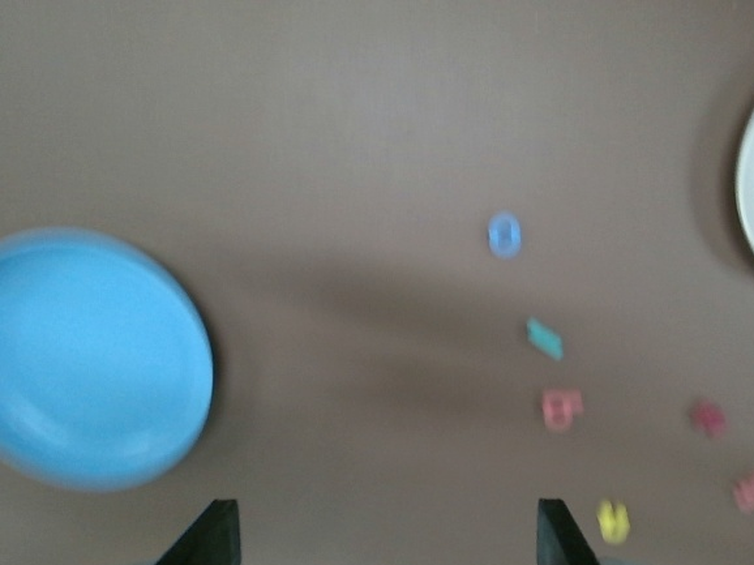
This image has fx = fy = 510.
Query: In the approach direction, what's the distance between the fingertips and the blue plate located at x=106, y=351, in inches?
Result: about 9.4 inches
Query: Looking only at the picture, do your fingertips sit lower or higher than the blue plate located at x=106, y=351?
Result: lower
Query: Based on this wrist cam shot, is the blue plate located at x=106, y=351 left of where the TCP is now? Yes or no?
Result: yes
